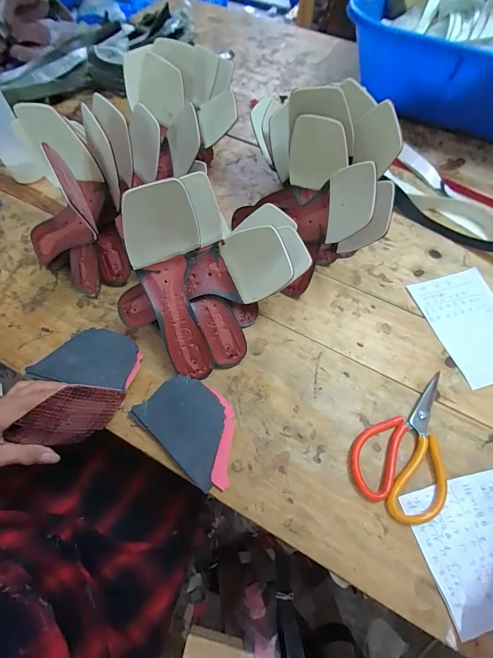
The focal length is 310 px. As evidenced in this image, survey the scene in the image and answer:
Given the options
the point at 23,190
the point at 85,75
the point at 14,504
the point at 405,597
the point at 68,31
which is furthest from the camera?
the point at 68,31

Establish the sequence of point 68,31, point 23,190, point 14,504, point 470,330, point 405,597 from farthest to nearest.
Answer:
point 68,31
point 23,190
point 470,330
point 14,504
point 405,597

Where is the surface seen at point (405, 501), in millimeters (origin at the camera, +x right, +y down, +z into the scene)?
(183, 199, 360)

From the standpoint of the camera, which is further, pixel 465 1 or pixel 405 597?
pixel 465 1

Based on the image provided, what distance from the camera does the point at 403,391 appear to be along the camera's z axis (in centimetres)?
42.5

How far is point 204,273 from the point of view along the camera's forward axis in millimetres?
403

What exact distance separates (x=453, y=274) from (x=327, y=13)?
2.152 m

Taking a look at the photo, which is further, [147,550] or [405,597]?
[147,550]

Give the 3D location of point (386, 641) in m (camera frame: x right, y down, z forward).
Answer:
(0.366, 0.817, 0.818)

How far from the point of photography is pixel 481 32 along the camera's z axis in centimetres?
65.8

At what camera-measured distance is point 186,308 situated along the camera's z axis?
0.389m

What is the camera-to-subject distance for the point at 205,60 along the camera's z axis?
1.798ft

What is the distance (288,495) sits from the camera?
1.169 ft

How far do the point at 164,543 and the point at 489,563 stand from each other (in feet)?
1.291

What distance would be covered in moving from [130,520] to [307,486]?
0.273 meters

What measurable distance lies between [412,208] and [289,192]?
0.875ft

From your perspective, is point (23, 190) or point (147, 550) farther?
point (23, 190)

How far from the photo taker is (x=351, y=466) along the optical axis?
0.374 meters

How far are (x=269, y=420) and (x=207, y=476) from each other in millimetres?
99

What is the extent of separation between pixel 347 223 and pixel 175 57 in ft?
1.263

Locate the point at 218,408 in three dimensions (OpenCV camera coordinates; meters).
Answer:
(-0.035, 0.098, 0.388)

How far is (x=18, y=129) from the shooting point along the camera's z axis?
0.406 m

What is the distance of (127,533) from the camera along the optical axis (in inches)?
17.37
